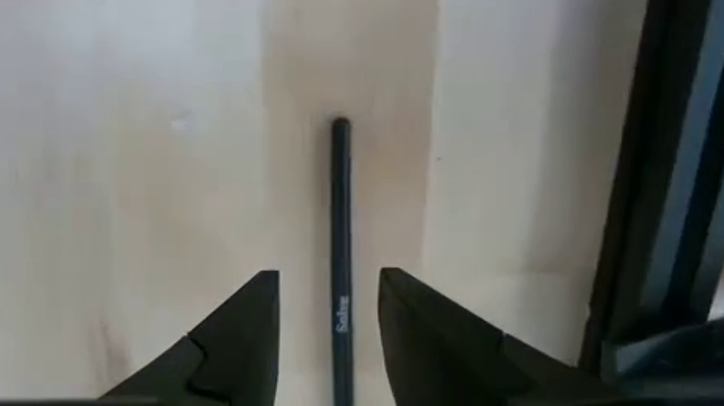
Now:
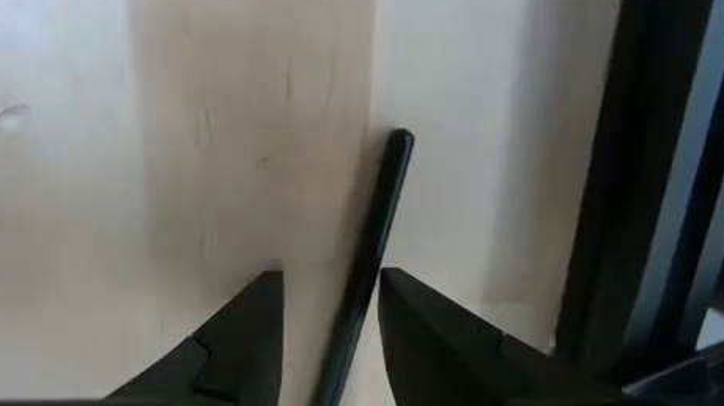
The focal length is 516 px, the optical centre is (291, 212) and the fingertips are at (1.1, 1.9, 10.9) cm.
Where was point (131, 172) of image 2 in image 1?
[259, 164]
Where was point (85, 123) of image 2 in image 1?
[228, 126]
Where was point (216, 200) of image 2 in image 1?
[318, 185]
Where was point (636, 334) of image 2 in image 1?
[651, 299]
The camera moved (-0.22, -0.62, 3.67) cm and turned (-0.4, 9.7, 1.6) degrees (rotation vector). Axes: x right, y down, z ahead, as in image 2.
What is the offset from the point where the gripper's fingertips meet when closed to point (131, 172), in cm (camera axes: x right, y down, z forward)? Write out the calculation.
Same point in image 1: (259, 164)
Lens distortion: small
Without the rotation = (259, 164) rotated by (0.4, -9.7, -1.6) degrees = (168, 161)
Parallax in x = 168 − 131 = 37 px
Pixels from centre = 168 − 291 = -123 px
Depth = (focal length × move right − pixels from centre × move ahead) / parallax = (516 × (-0.22) − (-123) × 3.67) / 37 = (-113.52 − (-451.41)) / 37 = 337.89 / 37 = 9.1 cm
Right of the camera = (x − centre x) × depth / focal length = (131 − 291) × 9.1 / 516 = -2.8 cm
Down from the camera = (y − centre y) × depth / focal length = (172 − 212) × 9.1 / 516 = -0.7 cm
Offset = (right, down, depth) − fingertips = (-2.8, -0.7, 9.1) − (1.1, 1.9, 10.9) = (-3.9, -2.6, -1.8) cm
Between the fingers? no
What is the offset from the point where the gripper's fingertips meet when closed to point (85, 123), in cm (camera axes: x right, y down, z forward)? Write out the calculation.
Same point in image 1: (228, 126)
Lens distortion: small
Without the rotation = (228, 126) rotated by (0.4, -9.7, -1.6) degrees = (134, 122)
Parallax in x = 134 − 85 = 49 px
Pixels from centre = 134 − 291 = -157 px
Depth = (focal length × move right − pixels from centre × move ahead) / parallax = (516 × (-0.22) − (-157) × 3.67) / 49 = (-113.52 − (-576.19)) / 49 = 462.67 / 49 = 9.4 cm
Right of the camera = (x − centre x) × depth / focal length = (85 − 291) × 9.4 / 516 = -3.8 cm
Down from the camera = (y − centre y) × depth / focal length = (123 − 212) × 9.4 / 516 = -1.6 cm
Offset = (right, down, depth) − fingertips = (-3.8, -1.6, 9.4) − (1.1, 1.9, 10.9) = (-4.9, -3.5, -1.5) cm
Between the fingers? no
